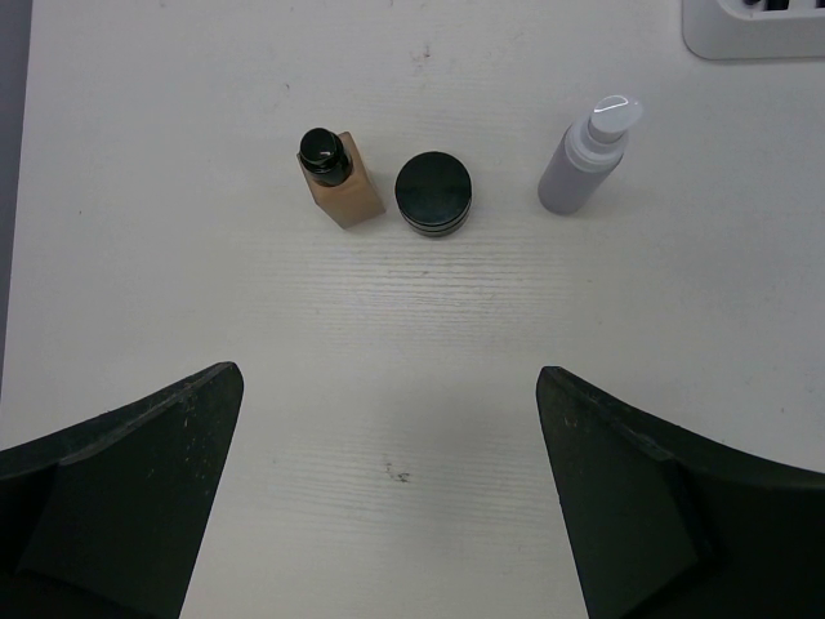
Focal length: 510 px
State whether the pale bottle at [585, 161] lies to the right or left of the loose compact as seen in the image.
Right
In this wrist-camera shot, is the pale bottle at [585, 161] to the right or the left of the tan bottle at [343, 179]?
Right
